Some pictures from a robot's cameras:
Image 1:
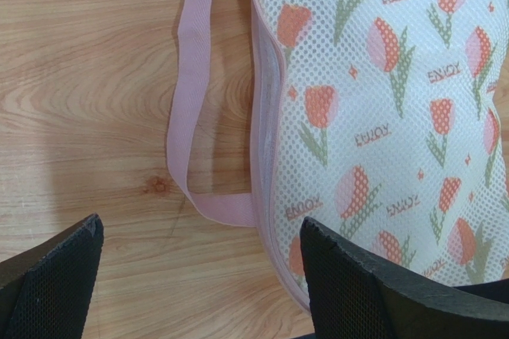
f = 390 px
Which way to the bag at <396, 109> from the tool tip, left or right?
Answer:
right
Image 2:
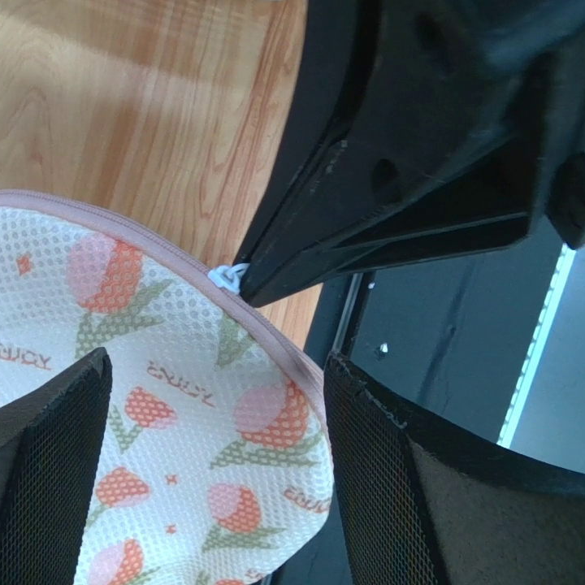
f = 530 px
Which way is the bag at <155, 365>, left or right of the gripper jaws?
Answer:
left
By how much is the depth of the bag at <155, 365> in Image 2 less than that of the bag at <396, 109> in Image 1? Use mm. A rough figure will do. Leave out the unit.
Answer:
50
